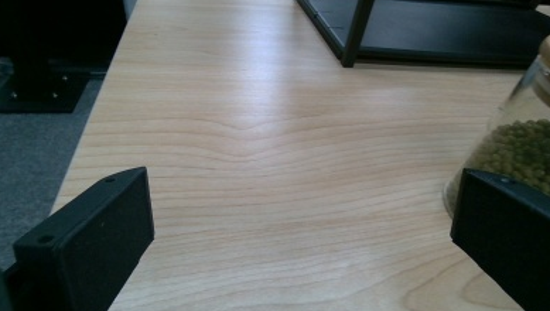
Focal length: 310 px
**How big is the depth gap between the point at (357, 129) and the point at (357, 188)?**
~4.2 centimeters

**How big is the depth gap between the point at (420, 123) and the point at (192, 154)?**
~5.2 centimeters

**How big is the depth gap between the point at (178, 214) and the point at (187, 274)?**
~2.1 centimeters

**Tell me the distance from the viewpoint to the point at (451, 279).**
~13.6 centimeters

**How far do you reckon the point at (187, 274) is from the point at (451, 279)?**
~11.6 centimeters

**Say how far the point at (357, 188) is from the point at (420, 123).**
~9.3 centimeters

